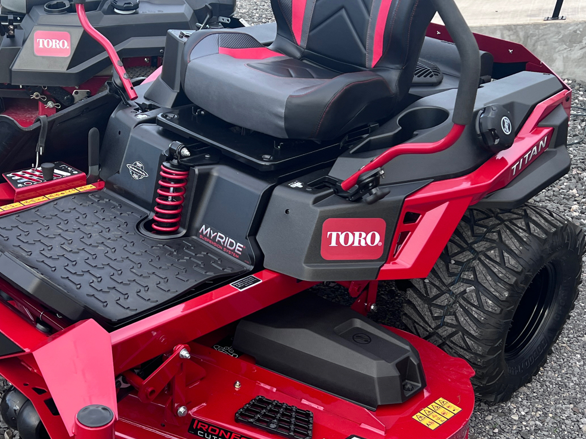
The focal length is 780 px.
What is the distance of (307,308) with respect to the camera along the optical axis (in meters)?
2.85

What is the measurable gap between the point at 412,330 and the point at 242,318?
0.74m

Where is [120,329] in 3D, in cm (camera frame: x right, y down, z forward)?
(-52, 33, 232)

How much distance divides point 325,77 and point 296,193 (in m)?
0.63

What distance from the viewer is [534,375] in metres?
3.39

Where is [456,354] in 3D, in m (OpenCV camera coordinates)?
(0.61, 0.51, 2.98)

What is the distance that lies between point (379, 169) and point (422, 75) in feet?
3.22

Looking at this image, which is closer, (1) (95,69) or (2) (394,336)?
(2) (394,336)

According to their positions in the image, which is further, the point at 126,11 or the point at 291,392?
the point at 126,11

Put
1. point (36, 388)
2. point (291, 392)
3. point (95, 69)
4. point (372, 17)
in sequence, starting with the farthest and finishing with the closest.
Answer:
point (95, 69) → point (372, 17) → point (291, 392) → point (36, 388)

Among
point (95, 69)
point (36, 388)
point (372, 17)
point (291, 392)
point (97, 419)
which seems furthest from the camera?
point (95, 69)

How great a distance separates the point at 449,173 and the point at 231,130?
87 cm

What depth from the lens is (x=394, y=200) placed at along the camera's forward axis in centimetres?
270

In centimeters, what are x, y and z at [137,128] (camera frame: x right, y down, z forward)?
(-63, -36, 315)

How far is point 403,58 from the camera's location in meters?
3.11

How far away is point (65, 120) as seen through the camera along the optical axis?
3.40 meters

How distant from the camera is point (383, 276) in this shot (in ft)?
8.73

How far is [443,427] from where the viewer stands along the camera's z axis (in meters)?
2.57

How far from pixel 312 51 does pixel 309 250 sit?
1048mm

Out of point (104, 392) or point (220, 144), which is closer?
point (104, 392)

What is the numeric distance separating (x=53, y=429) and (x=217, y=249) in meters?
0.95

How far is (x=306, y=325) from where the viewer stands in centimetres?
272

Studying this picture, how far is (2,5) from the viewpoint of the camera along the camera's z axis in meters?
4.75
